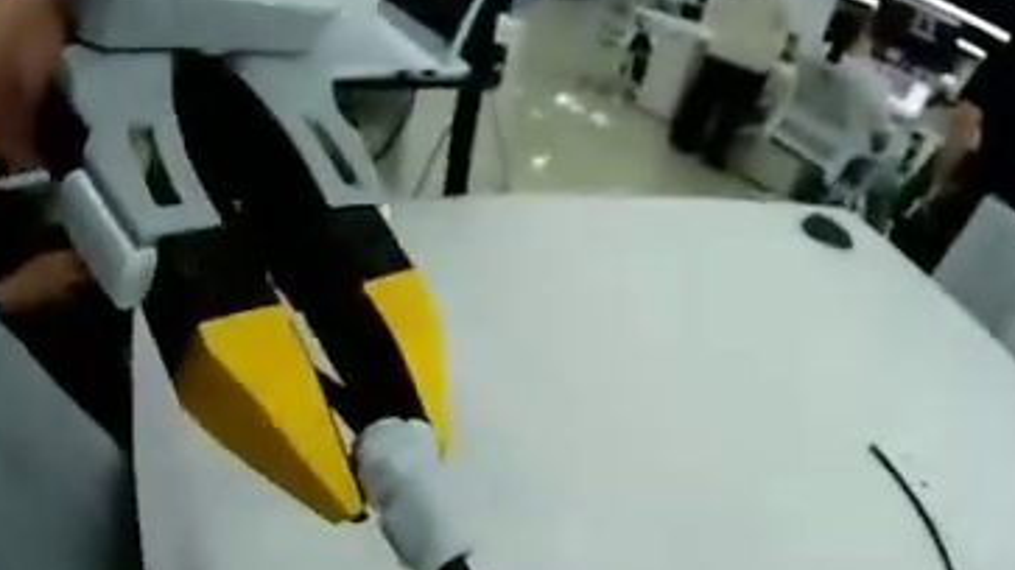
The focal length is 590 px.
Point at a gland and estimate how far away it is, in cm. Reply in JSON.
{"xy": [406, 487], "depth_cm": 11.3}
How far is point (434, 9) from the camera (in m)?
0.564
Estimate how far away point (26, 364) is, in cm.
25.3
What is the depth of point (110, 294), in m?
0.104
